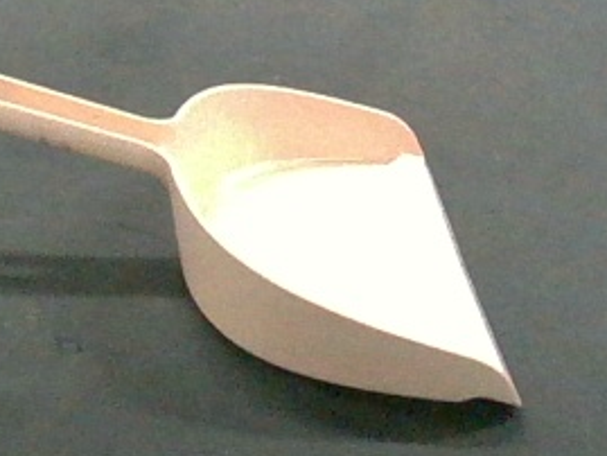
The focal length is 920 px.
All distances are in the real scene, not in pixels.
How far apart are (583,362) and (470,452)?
0.097m

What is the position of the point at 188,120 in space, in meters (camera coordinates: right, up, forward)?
(-0.065, 0.060, 0.502)

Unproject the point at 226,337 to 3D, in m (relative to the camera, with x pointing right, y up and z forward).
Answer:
(-0.039, -0.054, 0.446)

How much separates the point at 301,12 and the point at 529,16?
24.2 cm

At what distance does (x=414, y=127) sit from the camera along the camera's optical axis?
684 mm

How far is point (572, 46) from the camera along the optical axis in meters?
0.884

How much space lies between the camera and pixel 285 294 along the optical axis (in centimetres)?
39.1

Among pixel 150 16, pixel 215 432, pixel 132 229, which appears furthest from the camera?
pixel 150 16

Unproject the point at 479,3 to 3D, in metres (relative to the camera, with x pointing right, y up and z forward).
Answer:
(0.182, 0.237, 0.967)

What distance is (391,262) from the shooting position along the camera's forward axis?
51.5cm

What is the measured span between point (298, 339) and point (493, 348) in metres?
0.109

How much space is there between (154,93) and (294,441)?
360 mm

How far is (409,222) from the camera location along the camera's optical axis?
0.554 metres

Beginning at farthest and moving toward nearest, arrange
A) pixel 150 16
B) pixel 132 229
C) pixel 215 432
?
1. pixel 150 16
2. pixel 132 229
3. pixel 215 432

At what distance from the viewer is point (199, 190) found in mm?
518

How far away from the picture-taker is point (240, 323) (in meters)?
0.421

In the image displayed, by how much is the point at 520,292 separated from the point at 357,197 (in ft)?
0.376

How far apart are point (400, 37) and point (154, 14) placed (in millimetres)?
230

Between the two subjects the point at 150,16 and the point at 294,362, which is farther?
the point at 150,16

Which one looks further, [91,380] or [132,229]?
[132,229]

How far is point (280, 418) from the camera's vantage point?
406 millimetres

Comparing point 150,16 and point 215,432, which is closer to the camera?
point 215,432

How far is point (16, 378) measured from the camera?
15.86 inches
